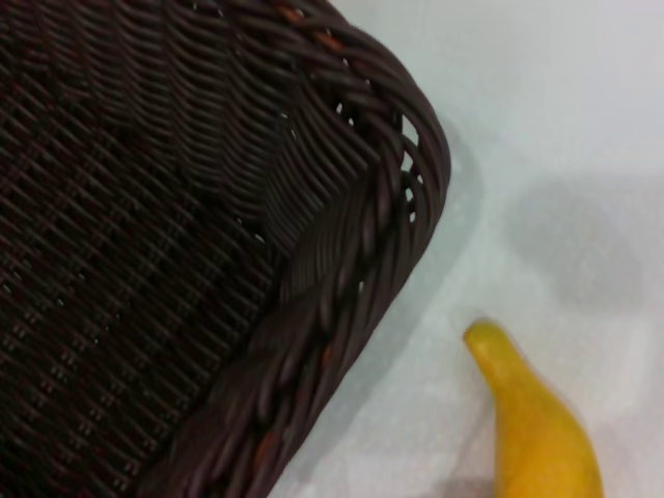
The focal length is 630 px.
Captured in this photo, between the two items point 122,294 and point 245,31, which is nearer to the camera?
point 245,31

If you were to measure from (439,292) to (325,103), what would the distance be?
0.320 ft

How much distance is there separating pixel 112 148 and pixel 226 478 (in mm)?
158

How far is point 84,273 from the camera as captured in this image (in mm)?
235

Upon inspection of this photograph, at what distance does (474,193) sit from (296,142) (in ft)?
0.284

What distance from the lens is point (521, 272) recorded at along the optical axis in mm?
235

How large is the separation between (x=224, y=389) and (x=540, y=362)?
0.369 feet

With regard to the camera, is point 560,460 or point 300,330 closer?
point 300,330

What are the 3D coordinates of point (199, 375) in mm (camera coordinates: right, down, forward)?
(-49, 44, 224)

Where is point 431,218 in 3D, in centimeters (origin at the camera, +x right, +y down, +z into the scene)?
(2.1, -0.7, 14.4)

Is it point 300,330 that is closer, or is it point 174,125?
point 300,330

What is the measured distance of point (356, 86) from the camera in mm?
152

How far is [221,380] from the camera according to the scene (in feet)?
0.697

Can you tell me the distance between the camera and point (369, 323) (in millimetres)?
137

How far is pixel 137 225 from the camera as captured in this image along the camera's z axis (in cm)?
23.8

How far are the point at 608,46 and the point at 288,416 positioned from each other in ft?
0.679

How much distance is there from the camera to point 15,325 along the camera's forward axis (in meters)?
0.230

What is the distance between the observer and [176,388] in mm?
223

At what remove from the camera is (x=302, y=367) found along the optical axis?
13.5cm

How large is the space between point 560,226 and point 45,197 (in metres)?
0.196

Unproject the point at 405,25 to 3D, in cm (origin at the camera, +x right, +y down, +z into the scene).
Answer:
(2.7, -9.2, 25.8)
